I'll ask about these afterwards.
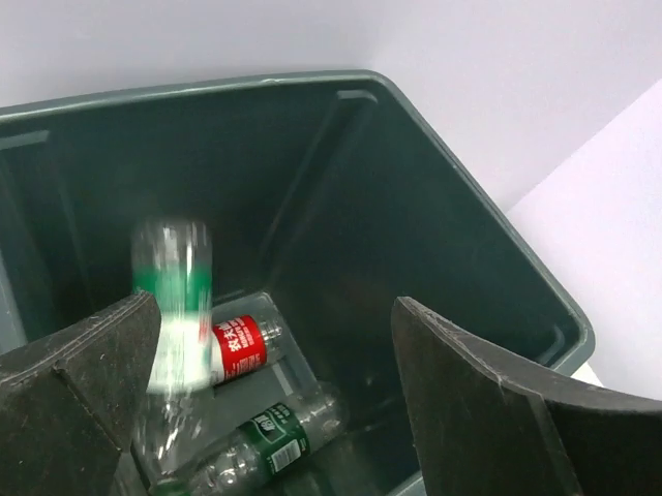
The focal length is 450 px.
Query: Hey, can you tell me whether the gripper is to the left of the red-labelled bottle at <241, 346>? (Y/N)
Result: N
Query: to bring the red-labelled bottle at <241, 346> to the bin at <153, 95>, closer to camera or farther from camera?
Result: closer
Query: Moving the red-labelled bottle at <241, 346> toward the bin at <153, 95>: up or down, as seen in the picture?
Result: up
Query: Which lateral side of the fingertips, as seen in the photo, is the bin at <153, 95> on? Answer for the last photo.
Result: left
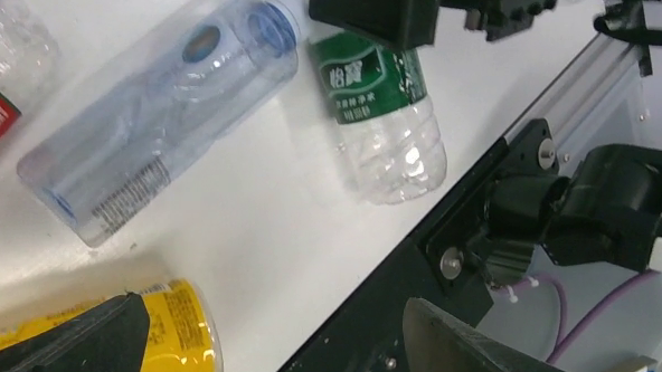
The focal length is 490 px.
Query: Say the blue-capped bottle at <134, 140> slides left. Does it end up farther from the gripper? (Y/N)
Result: Y
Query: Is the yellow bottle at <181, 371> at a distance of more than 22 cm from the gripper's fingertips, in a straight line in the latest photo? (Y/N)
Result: N
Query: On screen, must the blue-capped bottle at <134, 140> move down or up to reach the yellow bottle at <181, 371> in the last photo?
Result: down
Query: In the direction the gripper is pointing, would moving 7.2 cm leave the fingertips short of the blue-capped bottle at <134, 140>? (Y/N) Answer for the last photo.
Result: Y
